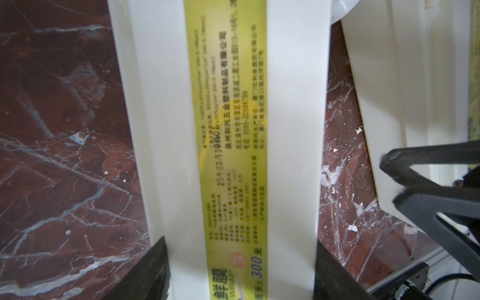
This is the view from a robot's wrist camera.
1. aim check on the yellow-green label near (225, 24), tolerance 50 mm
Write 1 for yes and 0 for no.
0
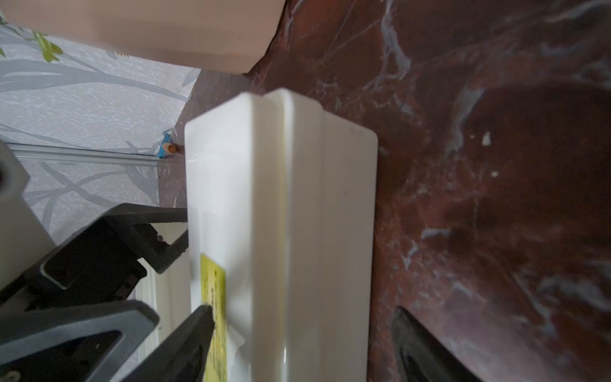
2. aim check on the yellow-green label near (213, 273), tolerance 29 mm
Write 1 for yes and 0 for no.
0
